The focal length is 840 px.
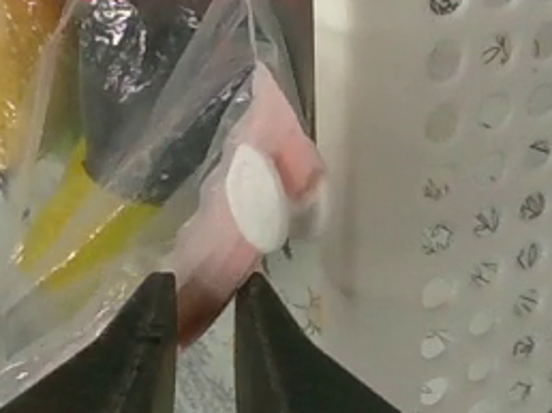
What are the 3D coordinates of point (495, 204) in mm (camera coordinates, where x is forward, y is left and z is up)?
(167, -42, 1)

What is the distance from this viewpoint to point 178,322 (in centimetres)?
14.5

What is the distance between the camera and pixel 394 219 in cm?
15.4

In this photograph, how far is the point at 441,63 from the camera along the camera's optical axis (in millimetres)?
147

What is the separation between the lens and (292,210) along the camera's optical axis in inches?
5.93

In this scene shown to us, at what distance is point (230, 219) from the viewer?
144 millimetres

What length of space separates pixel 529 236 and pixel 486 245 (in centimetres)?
1.2

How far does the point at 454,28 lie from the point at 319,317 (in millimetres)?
59

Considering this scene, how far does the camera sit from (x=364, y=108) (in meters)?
0.142

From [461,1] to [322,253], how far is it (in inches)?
1.99

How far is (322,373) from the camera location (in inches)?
3.83

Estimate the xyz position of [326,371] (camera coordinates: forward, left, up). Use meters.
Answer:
(0.097, -0.006, -0.019)

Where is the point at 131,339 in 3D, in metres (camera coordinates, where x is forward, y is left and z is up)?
(0.106, 0.018, -0.017)

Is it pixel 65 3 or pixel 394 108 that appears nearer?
pixel 394 108

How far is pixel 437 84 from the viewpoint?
5.84 inches

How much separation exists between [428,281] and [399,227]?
0.051ft

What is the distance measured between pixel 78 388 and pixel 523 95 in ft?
0.348

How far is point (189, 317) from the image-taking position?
147 millimetres

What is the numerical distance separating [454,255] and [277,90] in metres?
0.048
